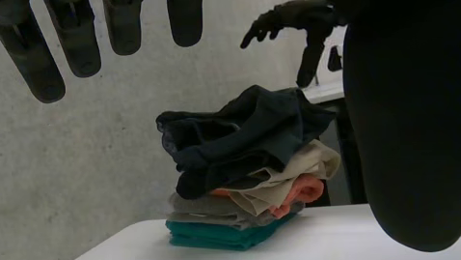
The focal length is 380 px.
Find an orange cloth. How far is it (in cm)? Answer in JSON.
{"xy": [307, 189], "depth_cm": 66.1}
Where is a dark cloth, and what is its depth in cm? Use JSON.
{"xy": [257, 131], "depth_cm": 54.3}
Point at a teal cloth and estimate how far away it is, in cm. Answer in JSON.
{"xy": [187, 235], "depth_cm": 72.1}
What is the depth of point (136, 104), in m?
1.069
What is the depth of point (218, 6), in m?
1.536
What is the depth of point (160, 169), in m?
1.127
